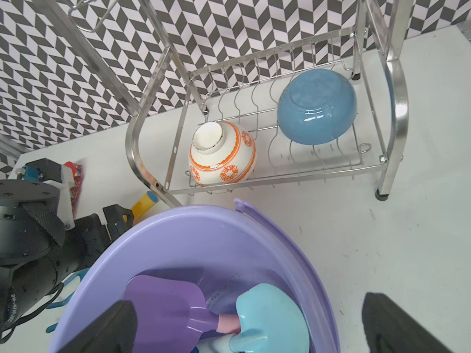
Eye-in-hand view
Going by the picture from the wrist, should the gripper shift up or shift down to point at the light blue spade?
down
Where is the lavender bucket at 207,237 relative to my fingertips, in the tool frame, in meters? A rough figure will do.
left 0.03 metres; down 0.06 metres; forward 0.11 metres
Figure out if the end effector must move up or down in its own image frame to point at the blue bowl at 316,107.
up
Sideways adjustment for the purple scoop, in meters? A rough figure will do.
left 0.07 metres
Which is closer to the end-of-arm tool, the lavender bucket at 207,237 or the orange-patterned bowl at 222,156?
the lavender bucket
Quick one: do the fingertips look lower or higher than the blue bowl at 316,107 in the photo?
lower
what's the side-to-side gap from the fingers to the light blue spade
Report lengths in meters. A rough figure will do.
right 0.03 metres
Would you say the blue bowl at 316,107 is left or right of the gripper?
right
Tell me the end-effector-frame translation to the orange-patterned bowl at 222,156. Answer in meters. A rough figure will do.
left 0.02 metres; down 0.04 metres; forward 0.23 metres
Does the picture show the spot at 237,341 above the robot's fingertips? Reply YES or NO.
NO
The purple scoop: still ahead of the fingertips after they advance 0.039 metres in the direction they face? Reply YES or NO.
YES
